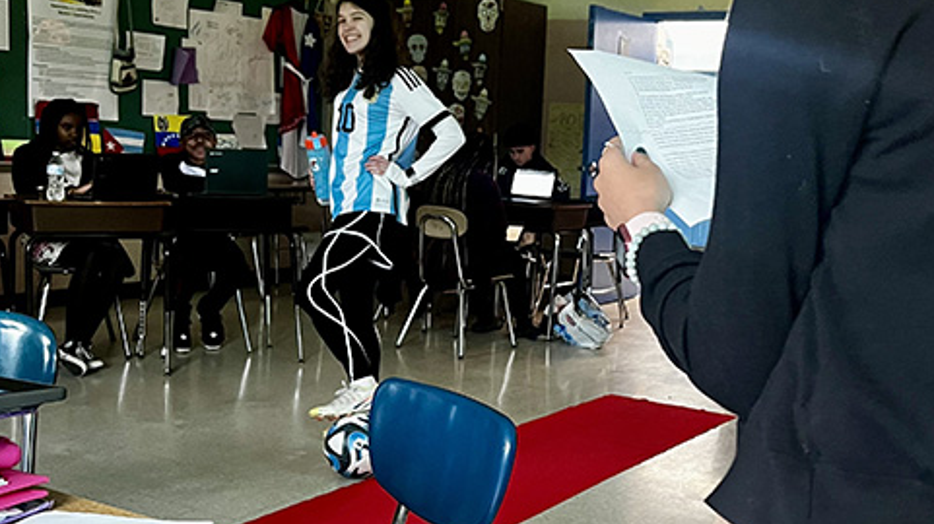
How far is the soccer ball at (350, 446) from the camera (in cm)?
395.1
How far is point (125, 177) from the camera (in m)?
6.176
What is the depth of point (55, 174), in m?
5.812
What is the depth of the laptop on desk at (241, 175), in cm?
664.8
